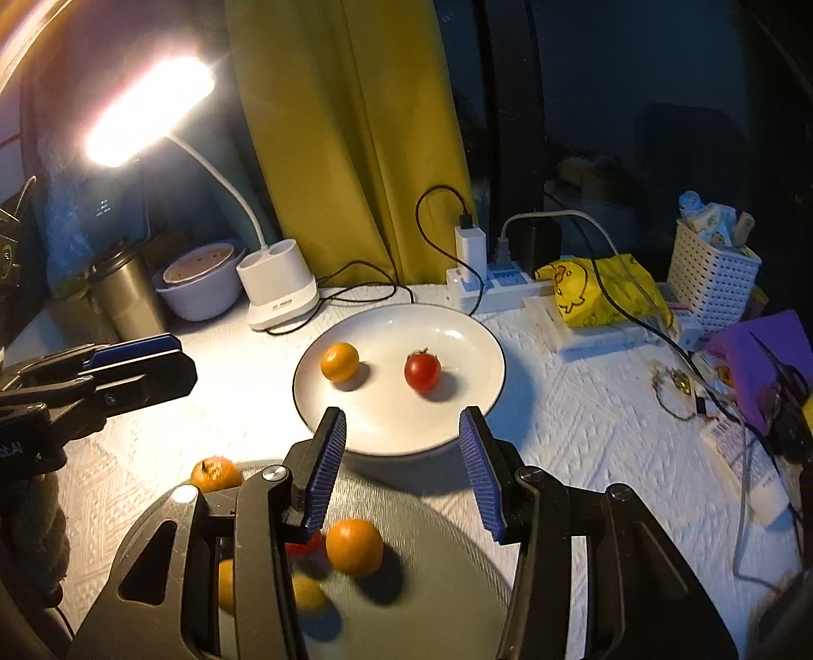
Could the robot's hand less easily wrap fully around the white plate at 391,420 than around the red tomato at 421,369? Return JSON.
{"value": "yes"}
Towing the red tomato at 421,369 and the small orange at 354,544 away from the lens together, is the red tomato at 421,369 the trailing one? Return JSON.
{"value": "no"}
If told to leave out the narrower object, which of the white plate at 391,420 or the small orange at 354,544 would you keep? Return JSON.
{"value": "the white plate"}
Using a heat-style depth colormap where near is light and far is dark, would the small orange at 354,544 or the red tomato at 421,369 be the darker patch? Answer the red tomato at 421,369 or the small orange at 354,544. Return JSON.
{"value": "the red tomato"}
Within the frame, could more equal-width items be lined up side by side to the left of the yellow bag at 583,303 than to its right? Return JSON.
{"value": "yes"}
